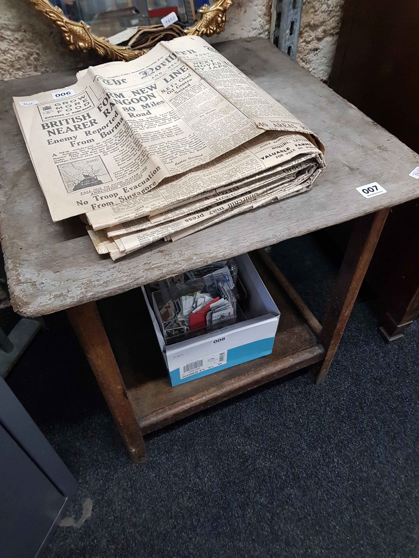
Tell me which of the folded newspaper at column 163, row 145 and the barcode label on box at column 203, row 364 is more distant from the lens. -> the barcode label on box
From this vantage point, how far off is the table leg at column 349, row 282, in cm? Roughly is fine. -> 85 cm
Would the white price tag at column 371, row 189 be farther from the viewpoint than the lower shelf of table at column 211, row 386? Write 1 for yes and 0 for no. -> 0
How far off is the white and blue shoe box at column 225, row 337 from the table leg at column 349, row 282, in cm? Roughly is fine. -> 24 cm
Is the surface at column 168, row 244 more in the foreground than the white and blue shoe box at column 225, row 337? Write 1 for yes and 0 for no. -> 1
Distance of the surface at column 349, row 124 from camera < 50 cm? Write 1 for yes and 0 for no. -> 0
